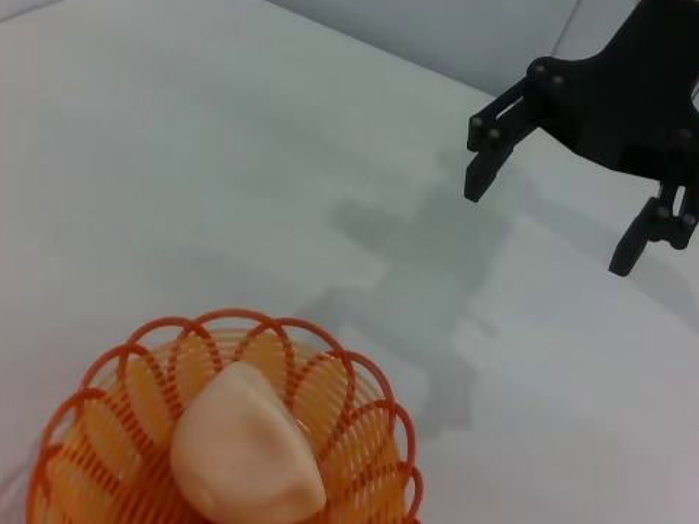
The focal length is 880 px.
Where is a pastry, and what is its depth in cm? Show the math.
Location: (244, 453)
Opposite edges: (187, 499), (296, 422)
Size in pixels = sqrt((296 - 187)**2 + (499 - 422)**2) = 133 px
Physical size ~ 4.7 cm
Distance = focal length * physical size / size in pixels = 880 * 4.7 / 133 = 31.1 cm
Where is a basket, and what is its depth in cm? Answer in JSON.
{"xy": [99, 430], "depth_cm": 32.7}
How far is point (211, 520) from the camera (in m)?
0.315
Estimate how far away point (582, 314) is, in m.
0.585
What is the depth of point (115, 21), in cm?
73.2
